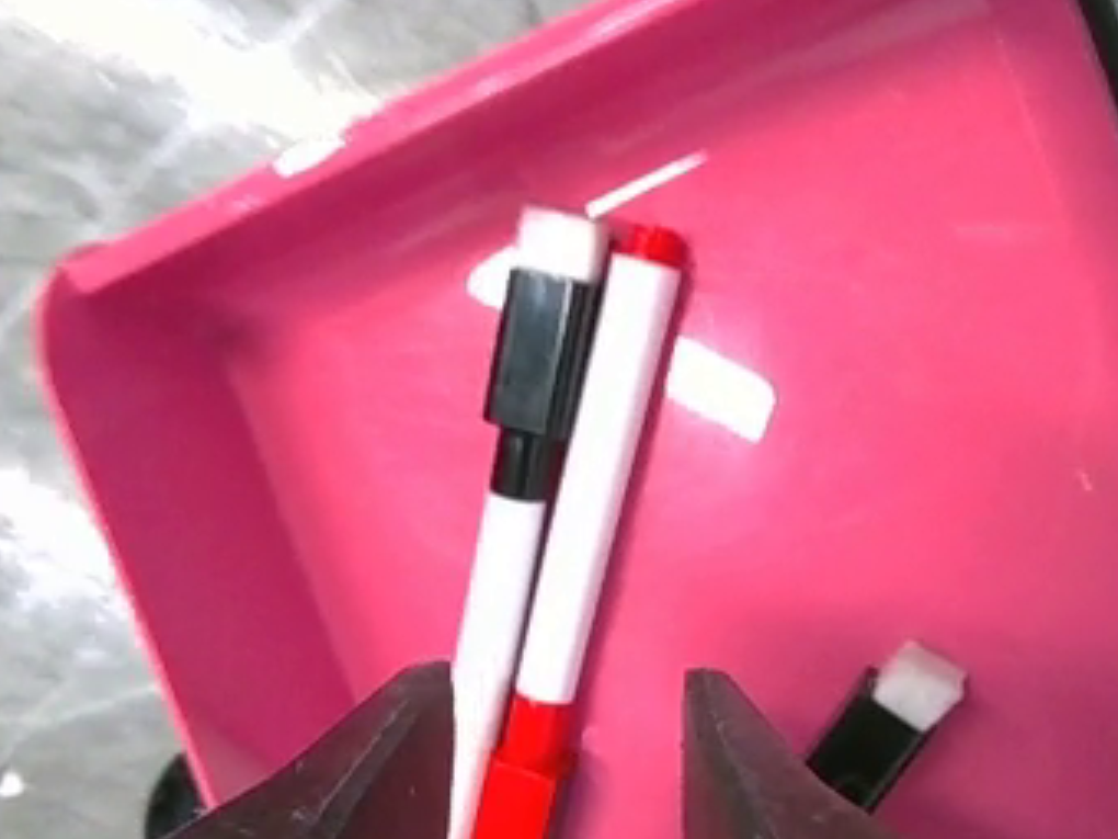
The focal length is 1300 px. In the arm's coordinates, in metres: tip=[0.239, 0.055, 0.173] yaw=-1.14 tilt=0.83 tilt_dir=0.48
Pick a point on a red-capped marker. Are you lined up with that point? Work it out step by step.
Red-capped marker: pixel (577, 580)
Spot straight below the gripper: (591, 646)
Offset right in the picture ~ -0.002 m
Offset up in the picture ~ 0.010 m
Picture right, in the arm's axes = (cos(yaw), sin(yaw)) = (cos(-1.14), sin(-1.14)) = (0.418, -0.909)
Picture up, in the arm's axes = (-sin(yaw), cos(yaw)) = (0.909, 0.418)
Move = offset right * picture right + offset up * picture up = -0.002 * (0.418, -0.909) + 0.010 * (0.909, 0.418) = (0.008, 0.006) m
Target = tip + move = (0.239, 0.055) + (0.008, 0.006) = (0.247, 0.061) m
Length of the move = sqrt(0.008**2 + 0.006**2) = 0.010 m
Lined up (within 0.02 m)? 0.010 < 0.02, so yes
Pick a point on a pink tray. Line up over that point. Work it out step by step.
Pink tray: pixel (942, 248)
Spot straight below the gripper: (591, 646)
Offset right in the picture ~ 0.049 m
Offset up in the picture ~ 0.056 m
Picture right, in the arm's axes = (cos(yaw), sin(yaw)) = (cos(-1.14), sin(-1.14)) = (0.418, -0.909)
Picture up, in the arm's axes = (-sin(yaw), cos(yaw)) = (0.909, 0.418)
Move = offset right * picture right + offset up * picture up = 0.049 * (0.418, -0.909) + 0.056 * (0.909, 0.418) = (0.071, -0.021) m
Target = tip + move = (0.239, 0.055) + (0.071, -0.021) = (0.310, 0.034) m
Length of the move = sqrt(0.071**2 + (-0.021)**2) = 0.074 m
Lined up already (within 0.02 m)? 0.074 >= 0.02, so no
